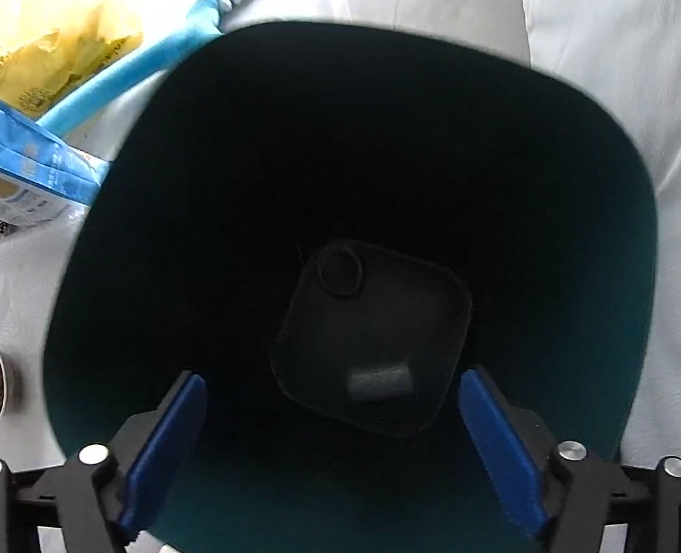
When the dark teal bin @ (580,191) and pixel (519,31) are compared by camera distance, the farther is pixel (519,31).
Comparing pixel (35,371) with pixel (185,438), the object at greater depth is pixel (35,371).
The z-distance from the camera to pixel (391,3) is 0.49 m.
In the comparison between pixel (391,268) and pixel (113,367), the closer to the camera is pixel (113,367).
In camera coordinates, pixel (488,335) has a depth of 0.32 m.
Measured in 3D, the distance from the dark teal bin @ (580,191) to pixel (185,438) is 0.18 m.
